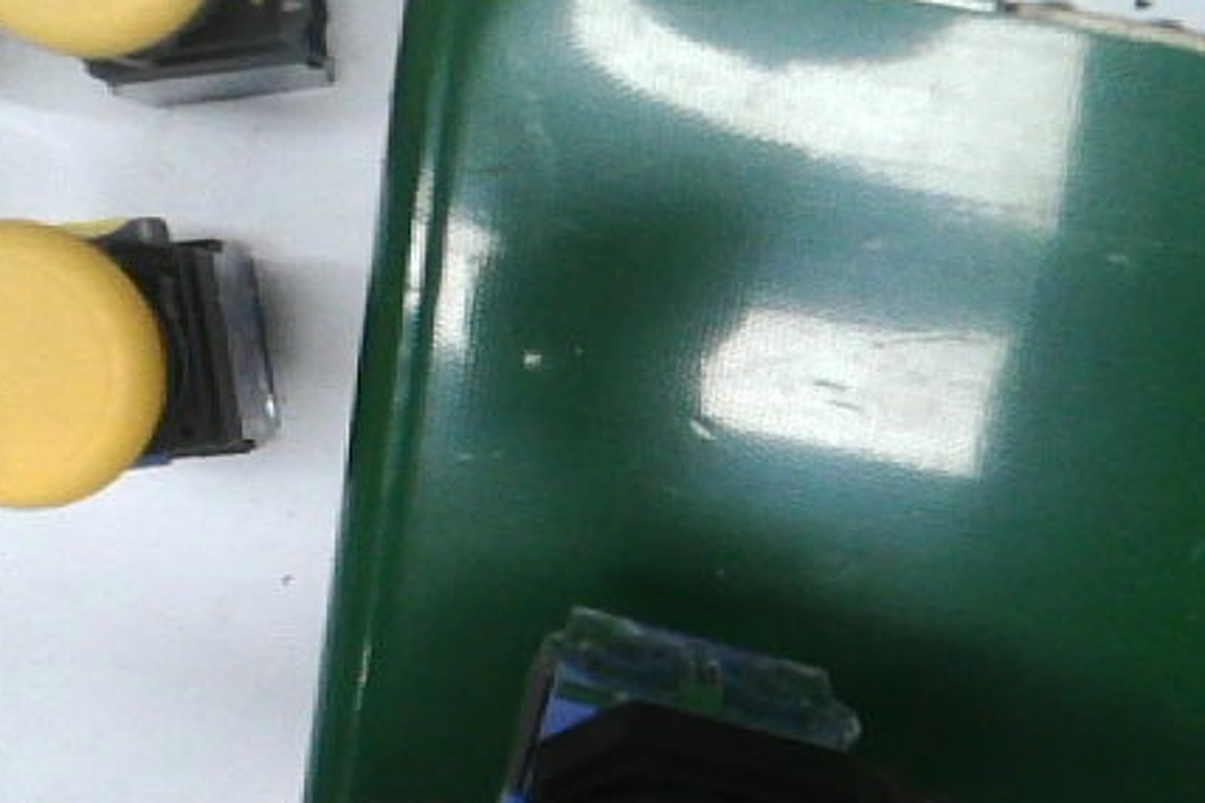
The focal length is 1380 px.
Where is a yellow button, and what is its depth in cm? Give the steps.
Pixel: (15, 347)
Edges: (16, 223), (16, 505)
Span in the image = 505 - 223 = 282 px
Actual span ≈ 3.7 cm
Depth = focal length * actual span / span in the image = 1380 * 3.7 / 282 = 18.1 cm
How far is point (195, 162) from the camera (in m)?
0.25
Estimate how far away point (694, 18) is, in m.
0.18
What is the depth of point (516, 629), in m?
0.20
